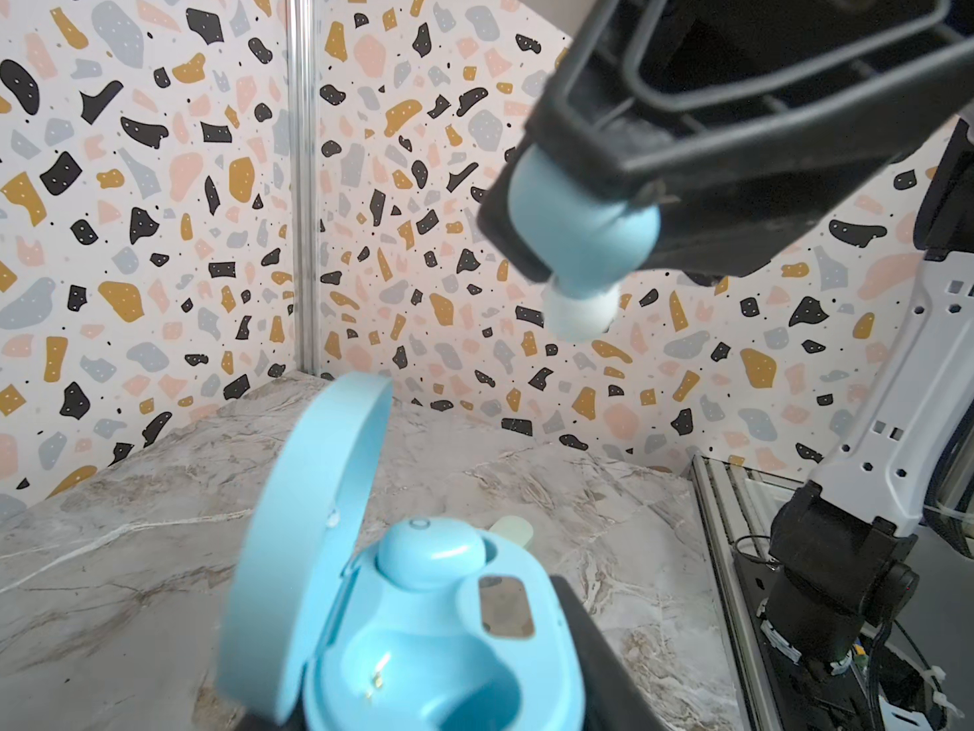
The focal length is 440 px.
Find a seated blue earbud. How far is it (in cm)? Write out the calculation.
Pixel: (432, 552)
Edges: (377, 554), (485, 554)
Span in the image = 485 − 377 = 108 px
Real span ≈ 2.1 cm
Depth = focal length × real span ÷ span in the image = 440 × 2.1 ÷ 108 = 8.6 cm
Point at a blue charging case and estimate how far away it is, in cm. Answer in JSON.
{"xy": [414, 635], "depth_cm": 7.0}
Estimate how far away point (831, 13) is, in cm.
7.7
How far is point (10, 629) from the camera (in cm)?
36.1
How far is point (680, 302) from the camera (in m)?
0.67
